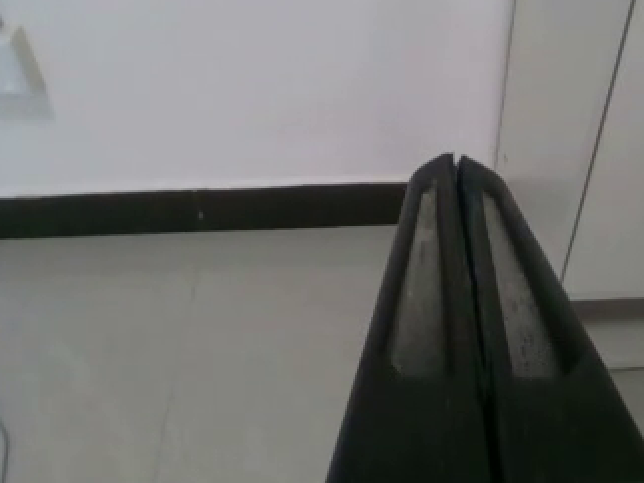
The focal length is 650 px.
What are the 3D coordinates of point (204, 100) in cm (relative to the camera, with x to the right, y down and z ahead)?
(-15.4, -18.6, 86.1)

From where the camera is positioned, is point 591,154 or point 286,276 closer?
point 591,154

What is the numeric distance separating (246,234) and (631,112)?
0.603 m

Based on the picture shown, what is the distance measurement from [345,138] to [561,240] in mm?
366

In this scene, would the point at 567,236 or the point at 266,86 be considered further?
the point at 266,86

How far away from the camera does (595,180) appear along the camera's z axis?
22.96 inches

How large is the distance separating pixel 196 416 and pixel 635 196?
57.0 centimetres

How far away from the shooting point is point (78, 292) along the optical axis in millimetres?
940

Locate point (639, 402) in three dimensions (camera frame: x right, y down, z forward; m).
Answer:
(0.404, 0.206, 0.790)

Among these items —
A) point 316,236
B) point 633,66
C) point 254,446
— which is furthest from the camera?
point 316,236

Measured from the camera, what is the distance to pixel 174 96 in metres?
0.858

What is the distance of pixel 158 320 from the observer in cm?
90.7

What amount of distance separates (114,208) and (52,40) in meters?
0.252

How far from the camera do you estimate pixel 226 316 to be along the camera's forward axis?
90.6cm

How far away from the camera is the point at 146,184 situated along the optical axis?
3.118ft

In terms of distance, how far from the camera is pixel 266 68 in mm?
833

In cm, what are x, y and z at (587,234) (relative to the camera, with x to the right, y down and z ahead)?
(27.0, -0.7, 63.4)

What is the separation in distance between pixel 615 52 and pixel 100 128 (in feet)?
2.176

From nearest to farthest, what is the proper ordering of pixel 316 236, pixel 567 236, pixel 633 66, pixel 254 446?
pixel 633 66 → pixel 567 236 → pixel 254 446 → pixel 316 236

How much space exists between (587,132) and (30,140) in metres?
0.715

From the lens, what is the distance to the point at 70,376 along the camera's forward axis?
34.02 inches

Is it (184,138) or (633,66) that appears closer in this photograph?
(633,66)

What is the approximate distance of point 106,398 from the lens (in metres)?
0.842
